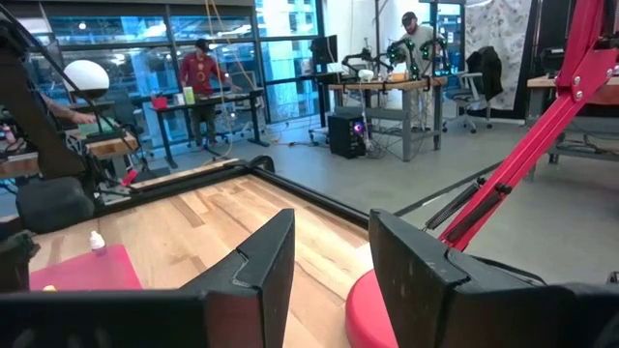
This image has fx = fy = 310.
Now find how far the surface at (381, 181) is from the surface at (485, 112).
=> 2.47 m
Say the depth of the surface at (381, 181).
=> 2.76 m
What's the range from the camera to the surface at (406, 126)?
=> 3.21 m
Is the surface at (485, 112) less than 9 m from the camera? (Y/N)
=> Y
